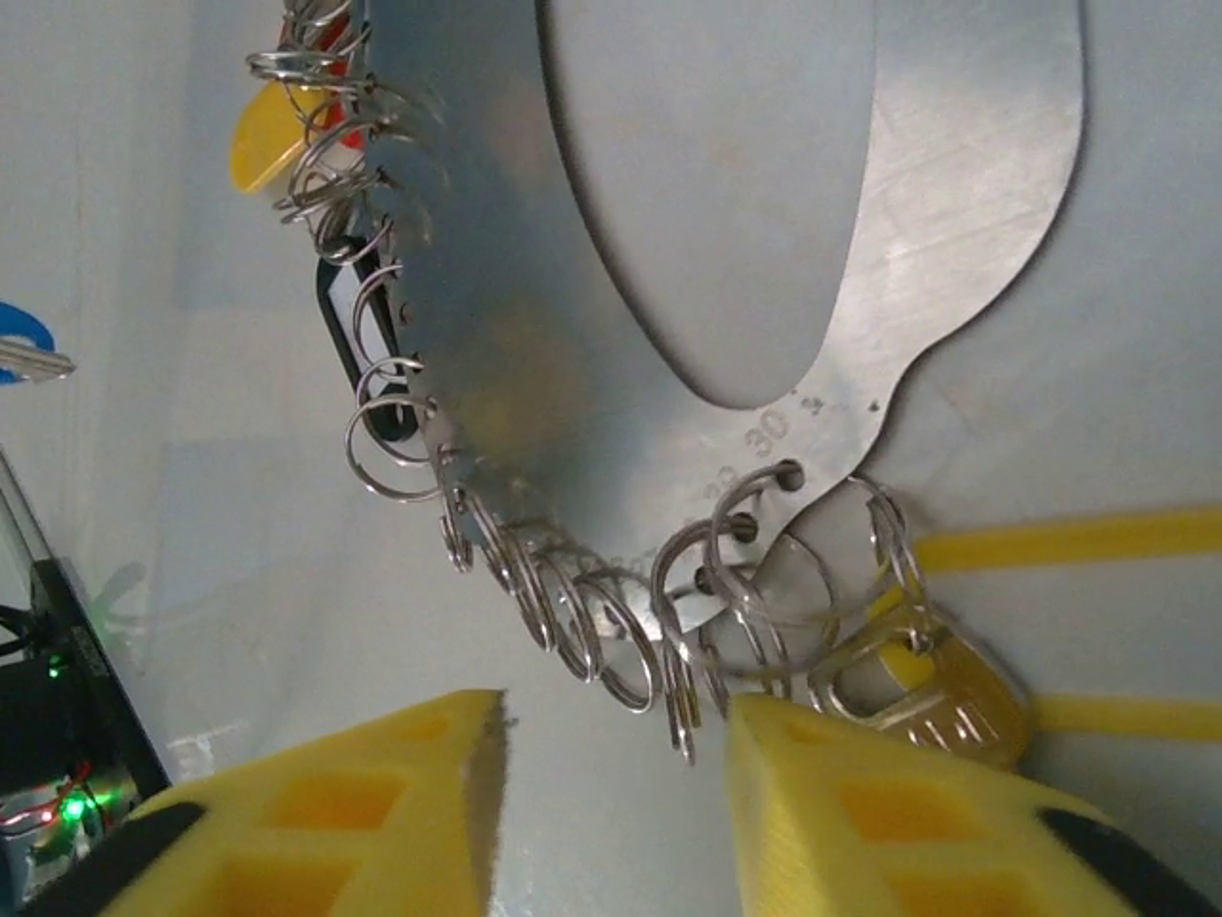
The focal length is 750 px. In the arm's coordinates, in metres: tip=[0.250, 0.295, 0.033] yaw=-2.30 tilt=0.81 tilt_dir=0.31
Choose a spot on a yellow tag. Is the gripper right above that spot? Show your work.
Yellow tag: pixel (270, 138)
Where the gripper would land: (708, 683)
Error right in the image ≈ -0.124 m
Error up in the image ≈ 0.103 m
Image right, in the arm's axes = (cos(yaw), sin(yaw)) = (cos(-2.30), sin(-2.30)) = (-0.666, -0.746)
Image up, in the arm's axes = (-sin(yaw), cos(yaw)) = (0.746, -0.666)
Move = error right × image right + error up × image up = -0.124 × (-0.666, -0.746) + 0.103 × (0.746, -0.666) = (0.159, 0.024) m
New position = tip + move = (0.250, 0.295) + (0.159, 0.024) = (0.409, 0.319) m
Length of the move = √(0.159² + 0.024²) = 0.161 m
Lined up (within 0.02 m)? 0.161 ≥ 0.02, so no
